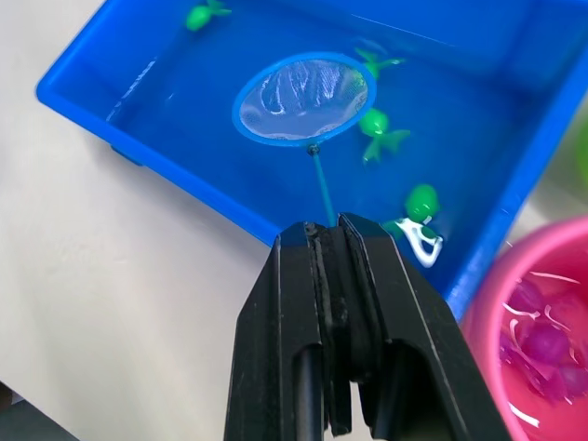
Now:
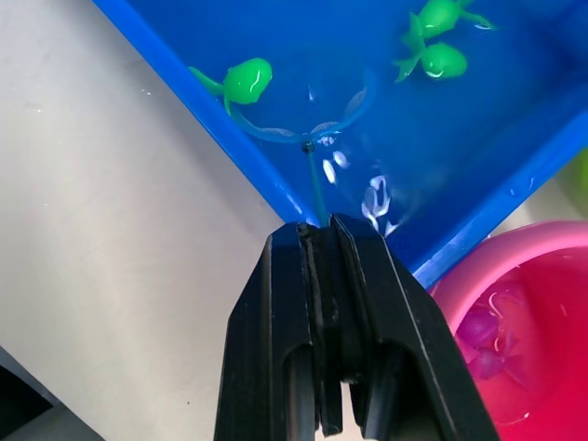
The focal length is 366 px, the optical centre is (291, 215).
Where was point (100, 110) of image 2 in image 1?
[162, 244]
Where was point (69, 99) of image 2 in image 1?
[137, 242]
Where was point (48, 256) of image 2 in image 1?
[141, 376]
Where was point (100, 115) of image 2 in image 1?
[164, 248]
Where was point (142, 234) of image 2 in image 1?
[216, 336]
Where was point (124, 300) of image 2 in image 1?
[212, 400]
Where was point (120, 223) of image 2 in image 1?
[195, 331]
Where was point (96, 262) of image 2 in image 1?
[182, 371]
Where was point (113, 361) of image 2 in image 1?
out of view
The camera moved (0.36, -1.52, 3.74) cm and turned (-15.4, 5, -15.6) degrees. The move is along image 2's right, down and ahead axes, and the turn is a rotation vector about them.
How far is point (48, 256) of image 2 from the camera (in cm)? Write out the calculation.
Match in image 1: (141, 376)
Lens distortion: small
Corrected for the turn = (141, 376) rotated by (15.4, -5, 15.6) degrees = (89, 226)
Disparity in x = 89 - 48 = 41 px
Pixels from centre = 89 - 291 = -202 px
Depth = (focal length × move right - pixels from centre × move ahead) / disparity = (366 × 0.36 - (-202) × 3.74) / 41 = (131.76 - (-755.48)) / 41 = 887.24 / 41 = 21.6 cm
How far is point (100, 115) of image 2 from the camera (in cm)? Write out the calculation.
Match in image 1: (164, 248)
Lens distortion: small
Corrected for the turn = (164, 248) rotated by (15.4, -5, 15.6) degrees = (133, 107)
Disparity in x = 133 - 100 = 33 px
Pixels from centre = 133 - 291 = -158 px
Depth = (focal length × move right - pixels from centre × move ahead) / disparity = (366 × 0.36 - (-158) × 3.74) / 33 = (131.76 - (-590.92)) / 33 = 722.68 / 33 = 21.9 cm
